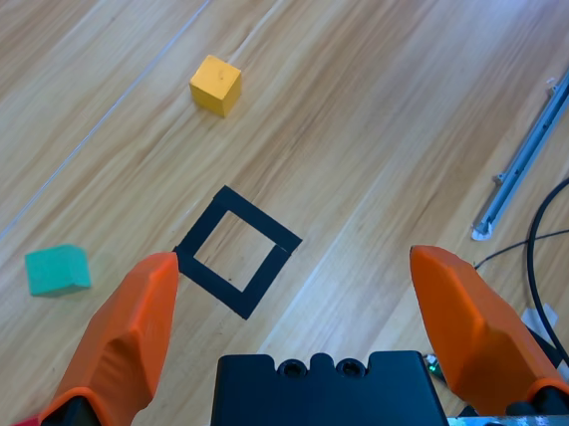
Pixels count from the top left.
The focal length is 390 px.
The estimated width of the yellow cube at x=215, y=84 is 50 mm.
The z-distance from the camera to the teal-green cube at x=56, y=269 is 357 mm.
